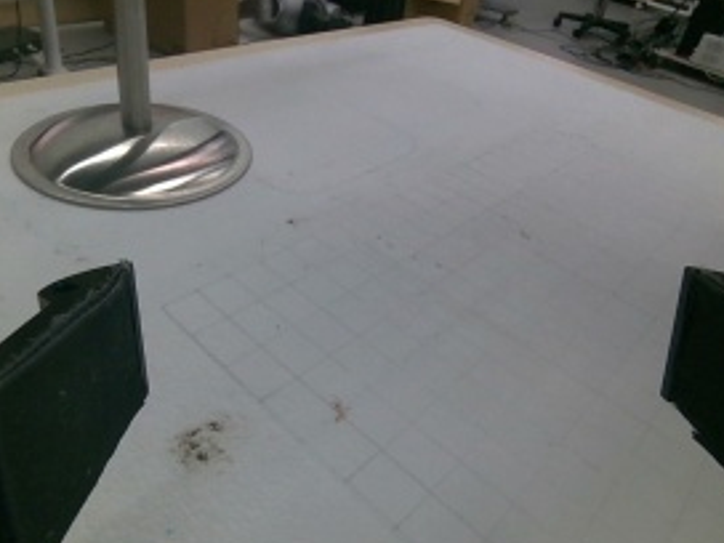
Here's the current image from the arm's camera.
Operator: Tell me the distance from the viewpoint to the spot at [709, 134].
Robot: 59.2 cm or so.
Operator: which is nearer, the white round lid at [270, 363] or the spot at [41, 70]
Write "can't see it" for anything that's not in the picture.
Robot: can't see it
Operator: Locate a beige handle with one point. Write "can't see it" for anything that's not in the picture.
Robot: can't see it
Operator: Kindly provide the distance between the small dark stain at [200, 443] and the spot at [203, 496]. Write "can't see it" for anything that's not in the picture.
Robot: The distance is about 2.2 cm.
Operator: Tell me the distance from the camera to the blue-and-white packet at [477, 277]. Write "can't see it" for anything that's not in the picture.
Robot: can't see it
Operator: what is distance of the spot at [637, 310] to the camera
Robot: It's 32.6 cm away.
